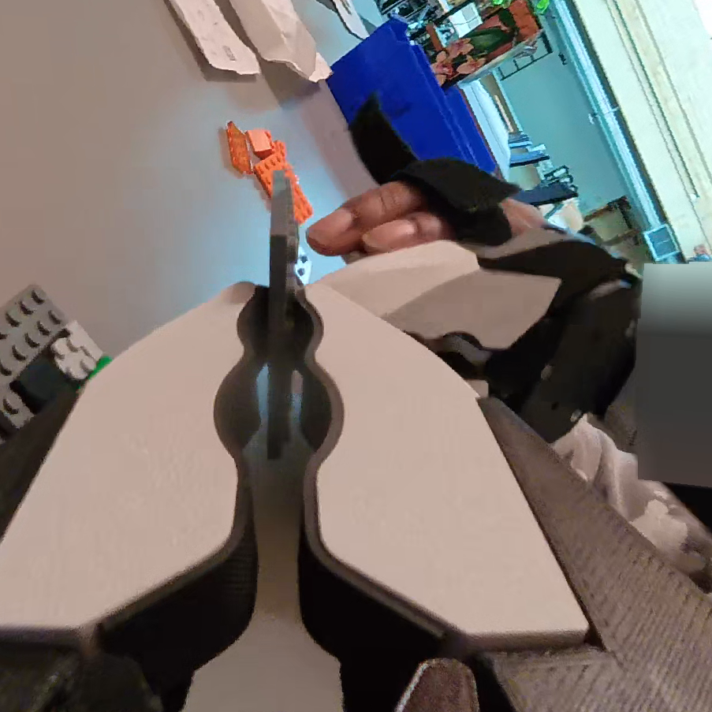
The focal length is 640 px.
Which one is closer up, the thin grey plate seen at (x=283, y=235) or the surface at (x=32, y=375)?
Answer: thin grey plate seen at (x=283, y=235)
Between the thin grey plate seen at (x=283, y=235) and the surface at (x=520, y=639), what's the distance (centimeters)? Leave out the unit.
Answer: 7.7
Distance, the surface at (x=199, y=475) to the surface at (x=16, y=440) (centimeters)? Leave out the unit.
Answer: 2.6
